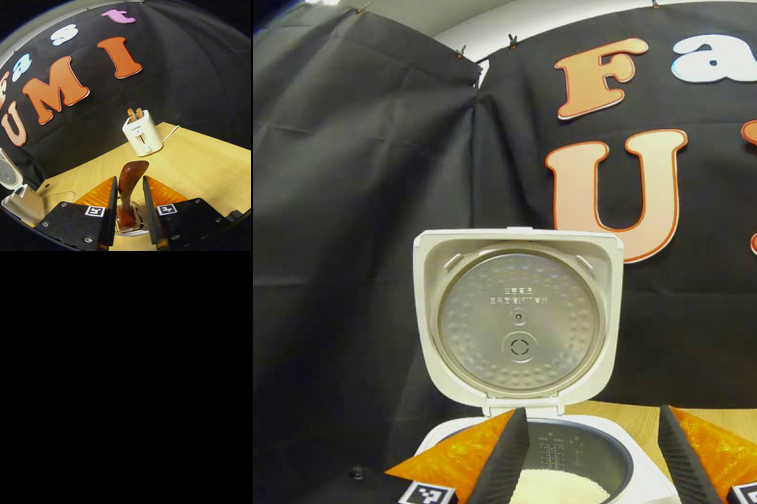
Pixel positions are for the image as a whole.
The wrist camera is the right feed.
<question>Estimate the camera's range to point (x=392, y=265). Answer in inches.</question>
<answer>roughly 29 inches</answer>
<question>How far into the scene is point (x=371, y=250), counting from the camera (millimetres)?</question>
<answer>roughly 709 millimetres</answer>
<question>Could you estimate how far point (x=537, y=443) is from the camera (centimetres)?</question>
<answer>roughly 32 centimetres</answer>
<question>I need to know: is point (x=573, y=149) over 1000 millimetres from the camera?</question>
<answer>no</answer>
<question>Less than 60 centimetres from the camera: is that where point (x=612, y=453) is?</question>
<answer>yes</answer>
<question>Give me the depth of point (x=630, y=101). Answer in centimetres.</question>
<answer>roughly 67 centimetres</answer>
